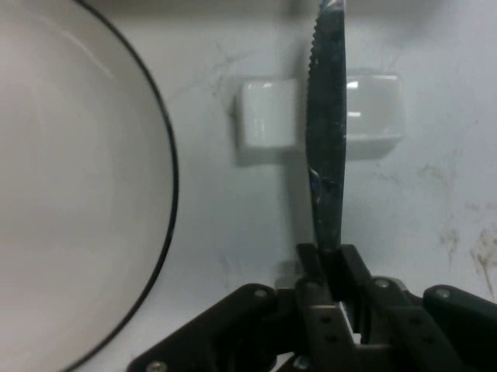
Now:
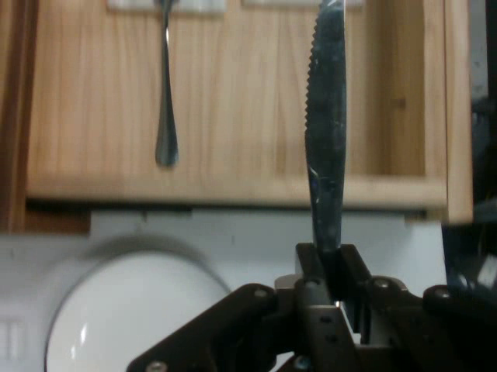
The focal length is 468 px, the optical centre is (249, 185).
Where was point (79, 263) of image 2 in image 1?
out of view
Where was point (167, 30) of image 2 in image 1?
out of view
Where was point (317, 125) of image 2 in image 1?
moved
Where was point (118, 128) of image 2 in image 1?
out of view
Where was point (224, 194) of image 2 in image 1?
out of view
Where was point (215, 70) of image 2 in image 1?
out of view
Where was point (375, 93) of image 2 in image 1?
out of view
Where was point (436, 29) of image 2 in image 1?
out of view
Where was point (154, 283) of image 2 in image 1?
out of view
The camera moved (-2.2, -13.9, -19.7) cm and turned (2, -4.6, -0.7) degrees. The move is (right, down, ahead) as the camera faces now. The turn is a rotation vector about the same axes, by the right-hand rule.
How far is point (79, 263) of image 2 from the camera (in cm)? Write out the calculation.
Same point in image 1: out of view, so can't triangulate
Depth by eye ≈ 42.6 cm
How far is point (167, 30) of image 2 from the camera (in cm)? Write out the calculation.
Same point in image 1: out of view, so can't triangulate
Depth by eye ≈ 45.0 cm
